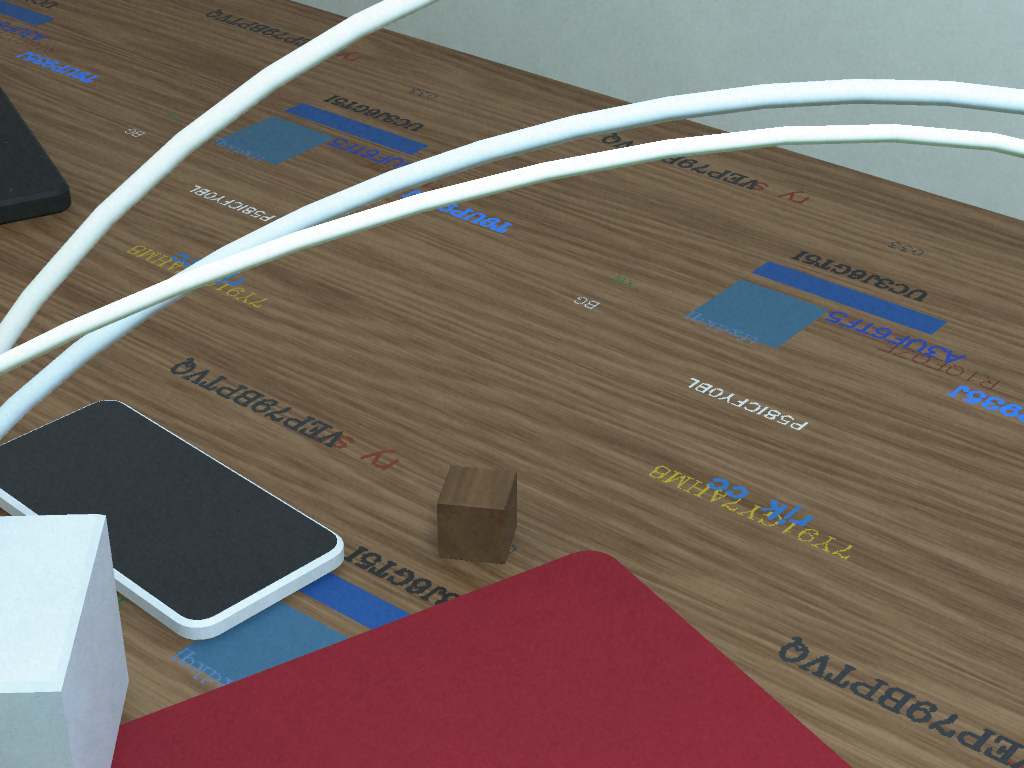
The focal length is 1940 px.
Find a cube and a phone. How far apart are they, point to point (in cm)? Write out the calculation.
Cube: pixel (477, 514), depth ≈ 65.6 cm
Phone: pixel (168, 517), depth ≈ 67.6 cm
Difference in the image plane ≈ 10.8 cm
Depth difference = 67.6 - 65.6 = 2.0 cm
Total distance = sqrt(difference in the image plane^2 + depth difference^2) = sqrt(10.8^2 + 2.0^2) = 11.0 cm
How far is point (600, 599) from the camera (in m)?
0.647
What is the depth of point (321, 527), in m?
0.671
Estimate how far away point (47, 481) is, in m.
0.696
